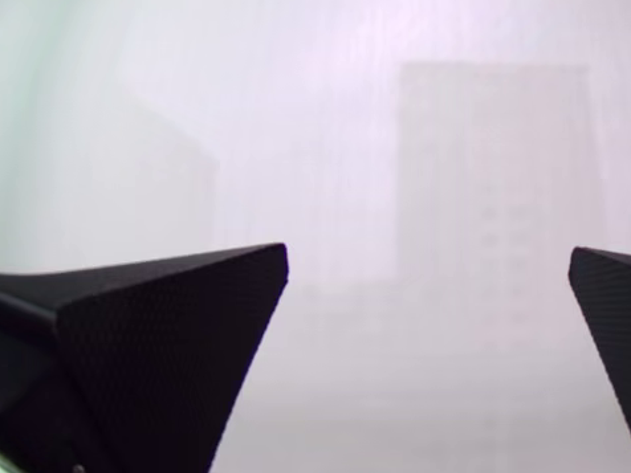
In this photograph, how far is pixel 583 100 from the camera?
0.597 metres

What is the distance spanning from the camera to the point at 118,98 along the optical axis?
2.593 ft

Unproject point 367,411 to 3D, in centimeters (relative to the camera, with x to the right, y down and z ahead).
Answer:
(6.1, 24.9, 60.9)

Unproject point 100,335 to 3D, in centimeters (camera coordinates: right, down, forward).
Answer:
(-3.0, 1.5, 5.7)

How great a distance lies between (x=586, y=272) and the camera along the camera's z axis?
9.0cm

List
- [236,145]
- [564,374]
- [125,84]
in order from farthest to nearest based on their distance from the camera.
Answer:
[125,84], [236,145], [564,374]

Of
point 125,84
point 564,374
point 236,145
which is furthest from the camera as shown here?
point 125,84

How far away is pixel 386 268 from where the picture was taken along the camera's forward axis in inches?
24.93

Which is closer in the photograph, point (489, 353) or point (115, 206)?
point (489, 353)

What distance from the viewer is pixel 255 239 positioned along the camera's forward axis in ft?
2.249

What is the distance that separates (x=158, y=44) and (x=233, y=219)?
0.389 meters

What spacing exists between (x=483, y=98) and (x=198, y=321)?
66.0 centimetres

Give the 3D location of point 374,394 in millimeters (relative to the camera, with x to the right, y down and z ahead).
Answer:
(71, 223, 610)

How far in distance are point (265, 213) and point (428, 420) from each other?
378mm

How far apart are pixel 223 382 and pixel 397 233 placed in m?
0.567

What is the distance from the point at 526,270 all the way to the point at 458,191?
0.152m

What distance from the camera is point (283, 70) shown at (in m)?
0.717

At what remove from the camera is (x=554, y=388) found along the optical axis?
0.553 m

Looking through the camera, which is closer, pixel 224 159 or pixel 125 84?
pixel 224 159

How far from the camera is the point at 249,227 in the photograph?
69.0 cm

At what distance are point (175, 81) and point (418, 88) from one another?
0.432 metres

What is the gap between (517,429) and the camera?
555 mm

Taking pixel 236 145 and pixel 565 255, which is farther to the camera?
pixel 236 145
